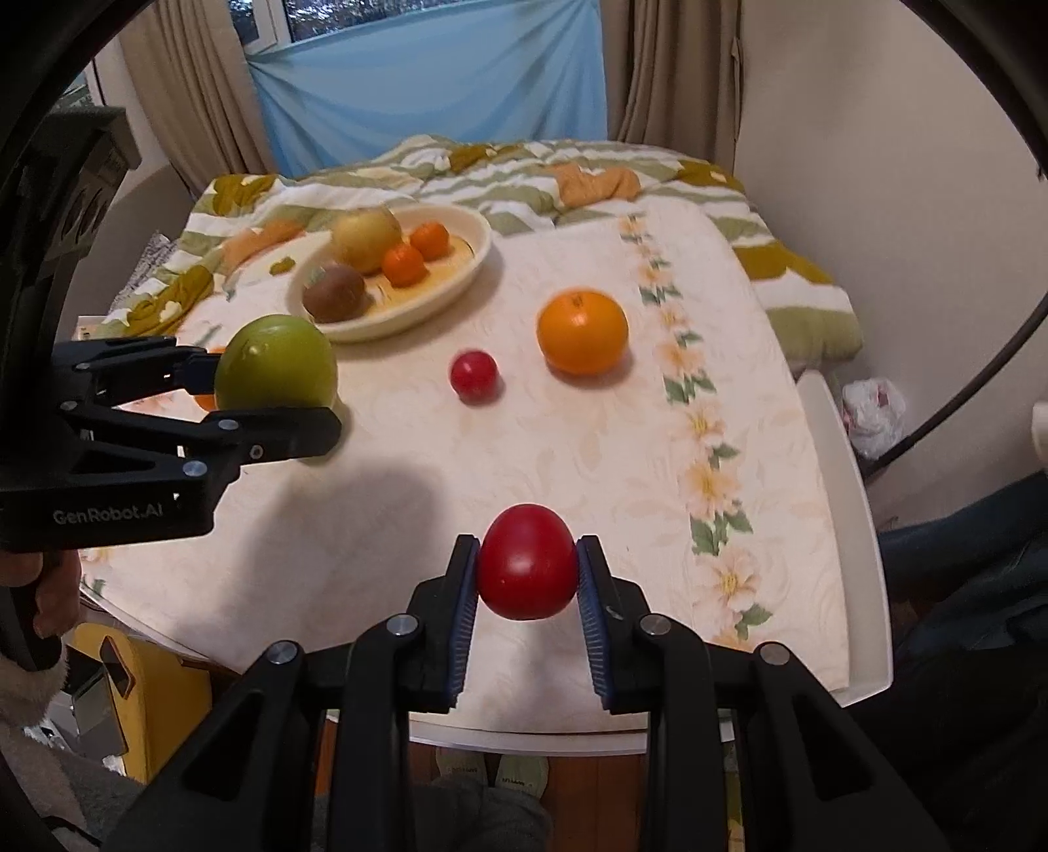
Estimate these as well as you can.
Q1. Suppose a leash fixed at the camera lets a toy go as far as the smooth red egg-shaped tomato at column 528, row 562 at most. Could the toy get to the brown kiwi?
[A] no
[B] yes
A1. A

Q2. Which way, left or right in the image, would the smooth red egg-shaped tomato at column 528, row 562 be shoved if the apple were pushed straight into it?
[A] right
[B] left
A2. A

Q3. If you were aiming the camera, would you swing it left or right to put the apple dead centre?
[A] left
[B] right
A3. A

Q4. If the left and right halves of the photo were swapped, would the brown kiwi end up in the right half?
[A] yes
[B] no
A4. A

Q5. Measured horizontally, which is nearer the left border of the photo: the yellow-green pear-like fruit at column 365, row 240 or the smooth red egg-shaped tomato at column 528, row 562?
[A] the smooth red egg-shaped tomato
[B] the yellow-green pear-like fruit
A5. B

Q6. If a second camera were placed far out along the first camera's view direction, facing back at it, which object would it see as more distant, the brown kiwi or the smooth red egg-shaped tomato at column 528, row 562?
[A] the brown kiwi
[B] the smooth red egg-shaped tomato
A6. B

